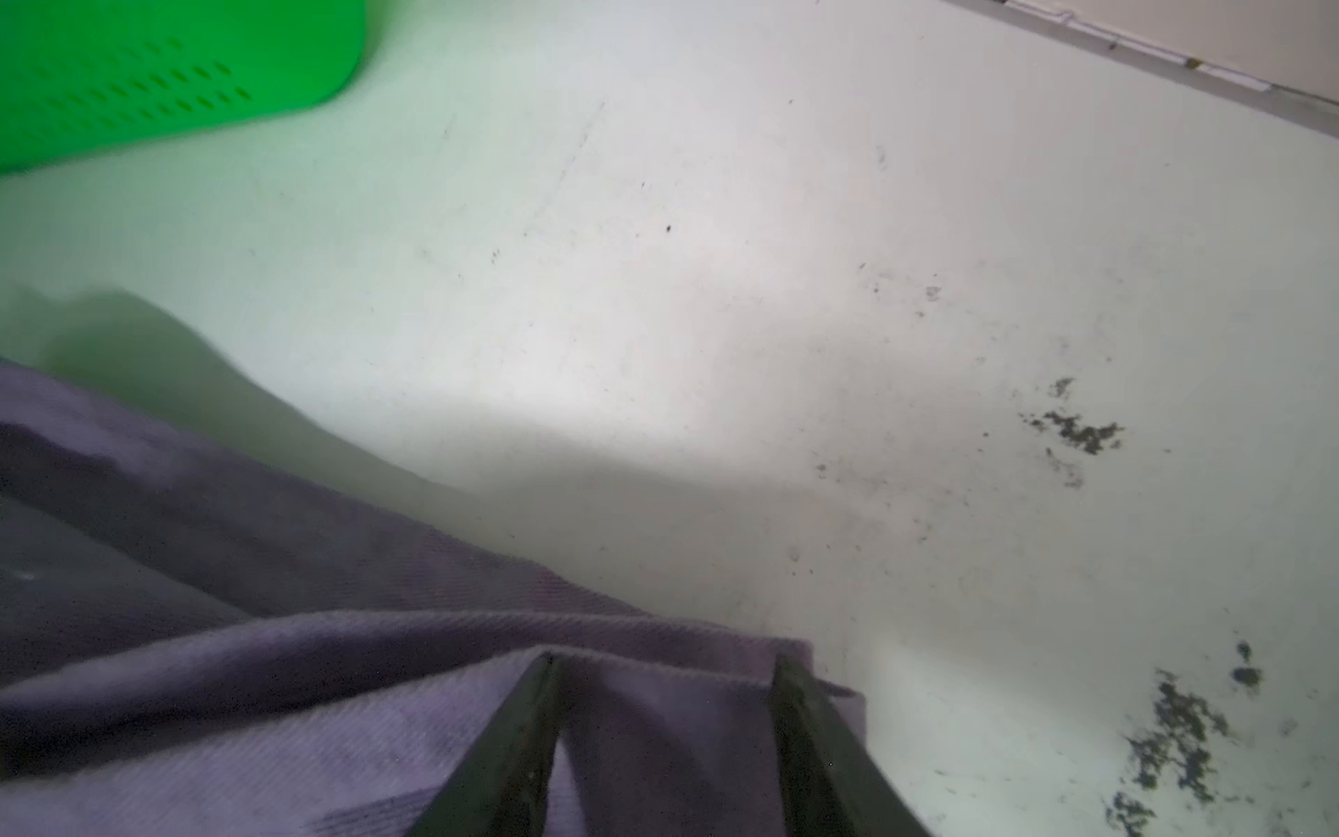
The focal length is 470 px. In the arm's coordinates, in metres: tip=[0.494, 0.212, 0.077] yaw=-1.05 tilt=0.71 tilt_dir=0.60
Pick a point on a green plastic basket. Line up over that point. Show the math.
Green plastic basket: at (114, 71)
Spot straight below the gripper: (675, 624)
Offset right in the picture ≈ -0.178 m
Offset up in the picture ≈ 0.166 m
Picture right, in the arm's axes = (cos(yaw), sin(yaw)) = (cos(-1.05), sin(-1.05)) = (0.498, -0.867)
Picture up, in the arm's axes = (-sin(yaw), cos(yaw)) = (0.867, 0.498)
Move = offset right × picture right + offset up × picture up = -0.178 × (0.498, -0.867) + 0.166 × (0.867, 0.498) = (0.055, 0.237) m
New position = tip + move = (0.494, 0.212) + (0.055, 0.237) = (0.549, 0.449) m
Length of the move = √(0.055² + 0.237²) = 0.243 m
Lined up before the move (within 0.02 m)? 0.243 ≥ 0.02, so no
